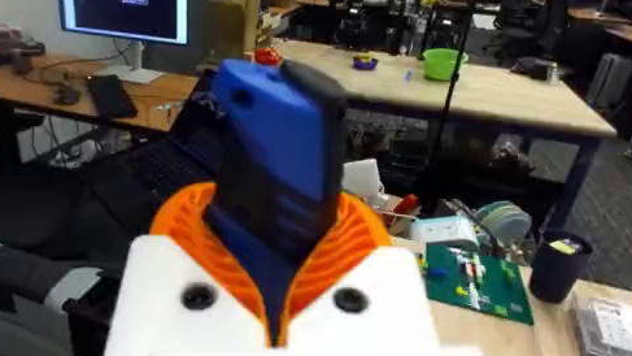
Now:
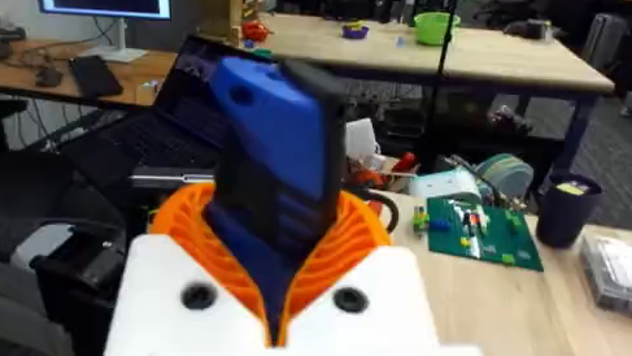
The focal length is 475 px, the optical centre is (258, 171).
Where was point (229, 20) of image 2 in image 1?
[242, 45]
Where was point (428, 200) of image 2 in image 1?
[428, 246]
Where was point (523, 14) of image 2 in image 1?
[532, 50]
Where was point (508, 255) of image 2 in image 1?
[500, 307]
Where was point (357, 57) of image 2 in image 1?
[366, 89]
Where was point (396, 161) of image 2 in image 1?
[398, 201]
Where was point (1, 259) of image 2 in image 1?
[36, 299]
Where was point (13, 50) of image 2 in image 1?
[33, 65]
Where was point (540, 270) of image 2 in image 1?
[531, 325]
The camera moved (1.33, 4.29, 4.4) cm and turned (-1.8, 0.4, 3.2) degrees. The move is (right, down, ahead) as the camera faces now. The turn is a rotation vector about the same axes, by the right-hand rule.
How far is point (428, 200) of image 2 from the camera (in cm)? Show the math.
Same point in image 1: (428, 246)
Lens distortion: small
Without the rotation = (428, 246) rotated by (1.8, -0.4, -3.2) degrees = (427, 221)
Parallax in y = 221 − 200 = 21 px
Pixels from centre = 221 − 171 = 50 px
Depth = (focal length × move down − pixels from centre × move ahead) ÷ parallax = (475 × 4.29 − 50 × 4.4) ÷ 21 = (2037.75 − 220) ÷ 21 = 1817.75 ÷ 21 = 86.6 cm
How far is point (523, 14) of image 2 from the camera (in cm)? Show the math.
Same point in image 1: (532, 50)
Lens distortion: small
Without the rotation = (532, 50) rotated by (1.8, -0.4, -3.2) degrees = (522, 19)
Parallax in y = 19 − 14 = 5 px, too small to triangulate
Estimated depth ≈ 612.2 cm
